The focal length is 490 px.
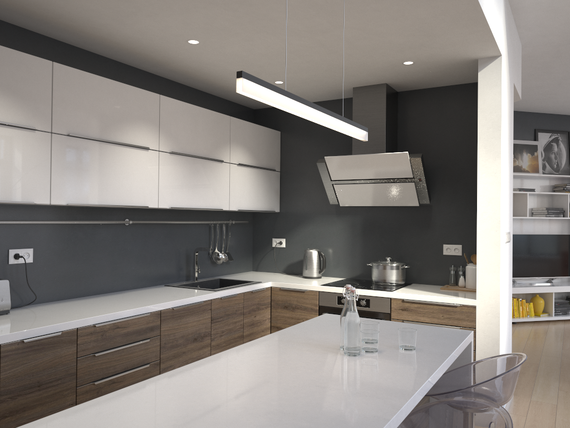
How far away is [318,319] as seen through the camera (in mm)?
2665

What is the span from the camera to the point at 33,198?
2647mm

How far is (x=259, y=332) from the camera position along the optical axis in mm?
4055

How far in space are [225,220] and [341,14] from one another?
2.42 m

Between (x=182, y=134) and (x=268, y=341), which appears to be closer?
(x=268, y=341)

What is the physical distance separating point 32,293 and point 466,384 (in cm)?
248

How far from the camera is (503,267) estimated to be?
344cm

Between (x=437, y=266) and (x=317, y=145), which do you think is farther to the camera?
(x=317, y=145)

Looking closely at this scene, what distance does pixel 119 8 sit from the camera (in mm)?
2632

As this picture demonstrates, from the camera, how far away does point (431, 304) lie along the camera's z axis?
3.52m

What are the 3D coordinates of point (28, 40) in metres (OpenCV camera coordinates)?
(-1.54, -1.04, 2.95)

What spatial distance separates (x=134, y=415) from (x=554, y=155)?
24.9 ft

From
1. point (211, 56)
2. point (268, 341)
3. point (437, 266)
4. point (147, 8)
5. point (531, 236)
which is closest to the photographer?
point (268, 341)

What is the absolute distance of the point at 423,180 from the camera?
3925 millimetres

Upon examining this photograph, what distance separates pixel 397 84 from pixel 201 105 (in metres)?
1.68

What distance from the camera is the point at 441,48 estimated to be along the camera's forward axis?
126 inches

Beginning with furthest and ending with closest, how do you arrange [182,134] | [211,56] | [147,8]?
[182,134]
[211,56]
[147,8]

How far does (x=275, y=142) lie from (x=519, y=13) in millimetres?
2306

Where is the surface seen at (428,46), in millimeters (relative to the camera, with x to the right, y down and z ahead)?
(917, -1070, 3159)

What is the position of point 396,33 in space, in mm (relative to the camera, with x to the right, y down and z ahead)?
(663, -1075, 2948)

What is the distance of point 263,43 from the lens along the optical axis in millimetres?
3144

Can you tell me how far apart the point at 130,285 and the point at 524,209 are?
18.4 feet

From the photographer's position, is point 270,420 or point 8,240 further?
point 8,240
